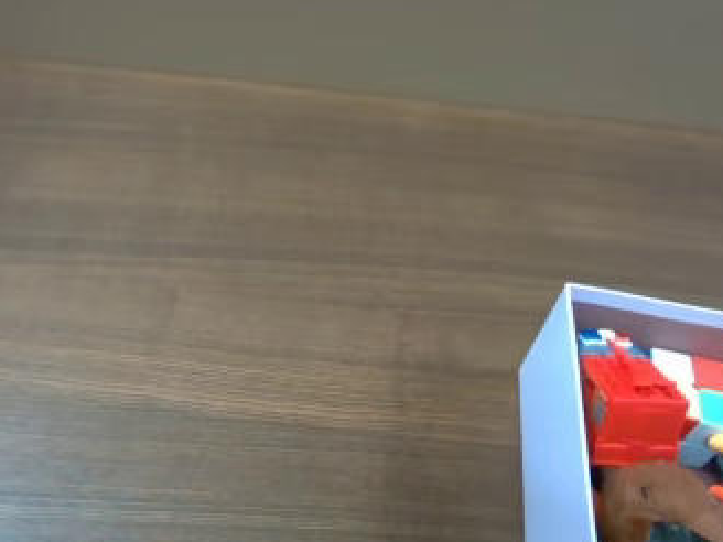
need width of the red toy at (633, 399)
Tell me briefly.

1.9 inches wide.

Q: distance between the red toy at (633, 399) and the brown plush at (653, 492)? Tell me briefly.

They're about 1.9 inches apart.

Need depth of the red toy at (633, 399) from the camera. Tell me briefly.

14.8 inches from the camera.

